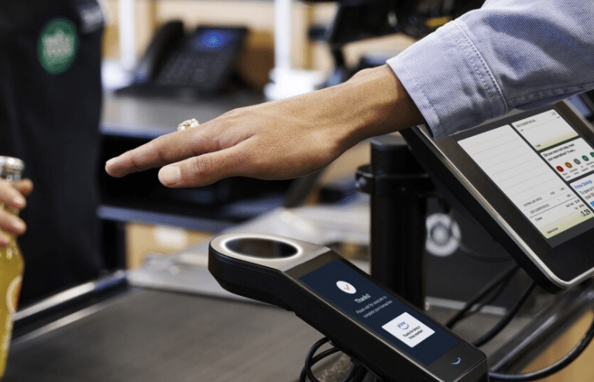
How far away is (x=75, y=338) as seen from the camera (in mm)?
1308

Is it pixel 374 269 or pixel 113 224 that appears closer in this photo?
pixel 374 269

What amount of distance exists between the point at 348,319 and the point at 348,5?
2.64ft

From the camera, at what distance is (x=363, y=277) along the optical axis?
863 millimetres

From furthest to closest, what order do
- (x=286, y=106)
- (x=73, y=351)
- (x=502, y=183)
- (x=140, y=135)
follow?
(x=140, y=135) > (x=73, y=351) > (x=502, y=183) > (x=286, y=106)

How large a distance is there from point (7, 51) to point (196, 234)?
1.42m

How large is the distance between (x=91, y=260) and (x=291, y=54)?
7.02 feet

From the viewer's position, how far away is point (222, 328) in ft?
4.43

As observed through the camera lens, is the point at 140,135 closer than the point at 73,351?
No

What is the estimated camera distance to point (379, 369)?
778 mm

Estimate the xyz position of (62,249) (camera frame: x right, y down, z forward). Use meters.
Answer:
(-0.45, 0.11, 1.76)

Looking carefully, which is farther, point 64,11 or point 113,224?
point 113,224

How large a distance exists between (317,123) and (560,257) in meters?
0.29

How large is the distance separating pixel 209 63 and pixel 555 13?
3.07m

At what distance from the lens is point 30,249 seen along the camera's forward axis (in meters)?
1.71

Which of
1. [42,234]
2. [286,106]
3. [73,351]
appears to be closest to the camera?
[286,106]

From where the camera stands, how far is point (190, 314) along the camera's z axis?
1406 mm

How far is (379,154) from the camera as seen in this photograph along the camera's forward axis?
967 mm

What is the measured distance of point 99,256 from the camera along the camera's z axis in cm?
190

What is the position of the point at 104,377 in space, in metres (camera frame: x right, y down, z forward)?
(-0.24, 0.23, 1.16)

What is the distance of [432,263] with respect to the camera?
4.75 ft

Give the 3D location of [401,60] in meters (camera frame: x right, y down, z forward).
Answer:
(0.09, -0.11, 0.79)

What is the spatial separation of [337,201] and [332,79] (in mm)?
367
